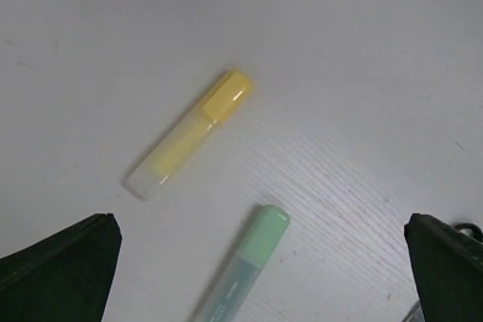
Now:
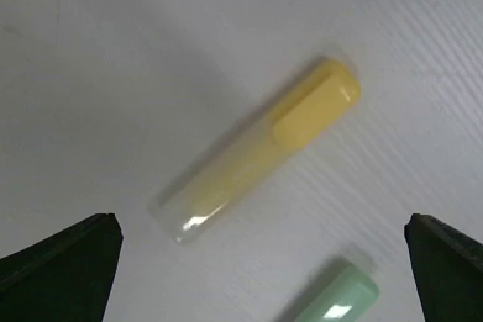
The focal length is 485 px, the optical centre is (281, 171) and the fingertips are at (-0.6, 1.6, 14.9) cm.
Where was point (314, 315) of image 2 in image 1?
[249, 243]
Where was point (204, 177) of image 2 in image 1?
[158, 149]
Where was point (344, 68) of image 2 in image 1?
[241, 74]
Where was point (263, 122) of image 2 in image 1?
[193, 111]
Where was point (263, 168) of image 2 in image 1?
[198, 138]
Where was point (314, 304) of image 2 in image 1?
[248, 235]
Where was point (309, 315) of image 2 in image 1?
[246, 244]
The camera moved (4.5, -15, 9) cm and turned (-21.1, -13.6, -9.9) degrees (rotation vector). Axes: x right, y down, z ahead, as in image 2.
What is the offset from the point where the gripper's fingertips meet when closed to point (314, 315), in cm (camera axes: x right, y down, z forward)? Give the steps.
Match in image 1: (249, 243)
Lens distortion: small
Without the rotation = (249, 243) rotated by (21.1, 13.6, 9.9) degrees = (370, 65)
Disparity in y = 65 − 315 = -250 px
Pixels from centre = 65 − 171 = -106 px
Depth = (focal length × move down − pixels from centre × move ahead) ÷ disparity = (485 × (-15) − (-106) × 9) ÷ (-250) = (-7275 − (-954)) ÷ (-250) = -6321 ÷ (-250) = 25.3 cm
Right of the camera = (x − centre x) × depth ÷ focal length = (314 − 281) × 25.3 ÷ 485 = 1.7 cm
Down from the camera = (y − centre y) × depth ÷ focal length = (315 − 171) × 25.3 ÷ 485 = 7.5 cm
Offset = (right, down, depth) − fingertips = (1.7, 7.5, 25.3) − (-0.6, 1.6, 14.9) = (2.3, 5.9, 10.4) cm
Would closing now pinch that exact spot? no
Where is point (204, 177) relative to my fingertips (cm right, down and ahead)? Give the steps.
Match in image 1: (158, 149)
Lens distortion: small
Without the rotation = (158, 149) rotated by (21.1, 13.6, 9.9) degrees = (293, -51)
Disparity in y = -51 − 177 = -228 px
Pixels from centre = -51 − 171 = -222 px
Depth = (focal length × move down − pixels from centre × move ahead) ÷ disparity = (485 × (-15) − (-222) × 9) ÷ (-228) = (-7275 − (-1998)) ÷ (-228) = -5277 ÷ (-228) = 23.1 cm
Right of the camera = (x − centre x) × depth ÷ focal length = (204 − 281) × 23.1 ÷ 485 = -3.7 cm
Down from the camera = (y − centre y) × depth ÷ focal length = (177 − 171) × 23.1 ÷ 485 = 0.3 cm
Offset = (right, down, depth) − fingertips = (-3.7, 0.3, 23.1) − (-0.6, 1.6, 14.9) = (-3.1, -1.3, 8.2) cm
Would closing now pinch that exact spot? no
